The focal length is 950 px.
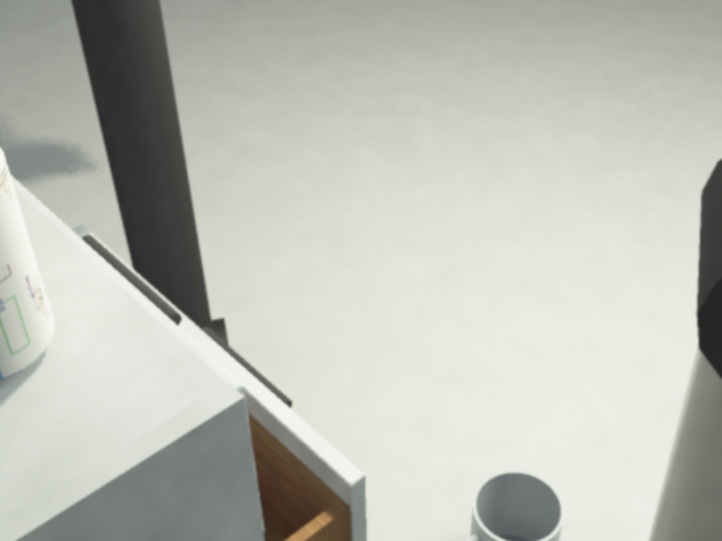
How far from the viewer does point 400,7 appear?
6.828 feet

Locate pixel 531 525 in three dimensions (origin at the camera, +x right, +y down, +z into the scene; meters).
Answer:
(0.180, 0.269, 1.005)

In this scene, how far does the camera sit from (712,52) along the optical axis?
188.8cm

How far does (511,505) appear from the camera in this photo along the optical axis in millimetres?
996

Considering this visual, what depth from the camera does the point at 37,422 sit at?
0.434 metres

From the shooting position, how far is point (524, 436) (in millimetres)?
1137

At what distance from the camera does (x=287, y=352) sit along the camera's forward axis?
1.256 meters

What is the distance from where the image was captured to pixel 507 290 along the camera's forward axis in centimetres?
134.1

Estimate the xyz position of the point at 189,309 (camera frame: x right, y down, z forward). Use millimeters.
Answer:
(-168, 38, 936)

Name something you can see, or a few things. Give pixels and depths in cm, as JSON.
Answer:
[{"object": "mug", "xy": [516, 520], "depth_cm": 101.0}]

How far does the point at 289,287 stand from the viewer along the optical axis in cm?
135.7

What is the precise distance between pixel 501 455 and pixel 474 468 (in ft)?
0.129
